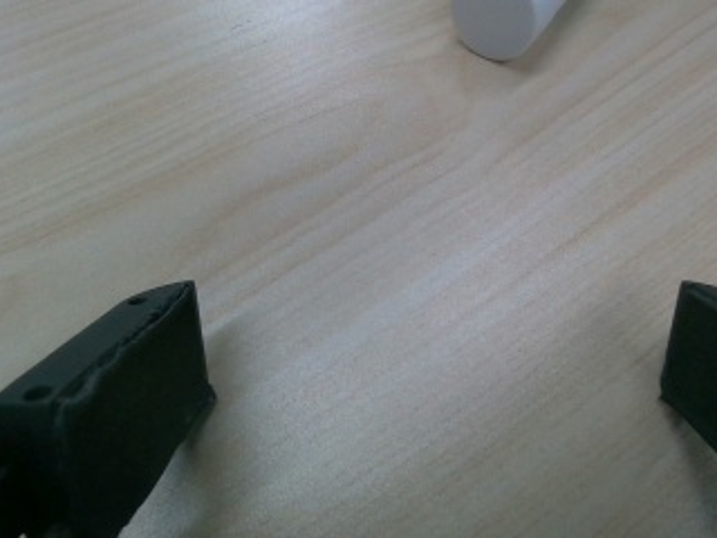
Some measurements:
Question: Tell me the distance between pixel (x=485, y=377) and the cup @ (x=503, y=25). In cm, please. Format: JSON
Answer: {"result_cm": 9.2}

Question: Compute the depth of pixel (x=164, y=86) in camera coordinates. In cm, please. Format: JSON
Answer: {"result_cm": 14.2}

Question: Okay, how far behind pixel (x=104, y=512) does the cup @ (x=503, y=25) sit, in cm? Format: JSON
Answer: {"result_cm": 6.4}

Question: Estimate how far pixel (x=402, y=453) lies from pixel (x=334, y=175) in the physical scene. In cm, please. Format: JSON
Answer: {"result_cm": 6.9}

Question: How much is the distance from pixel (x=104, y=512) to pixel (x=164, y=86), in cm? Format: JSON
Answer: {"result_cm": 11.7}

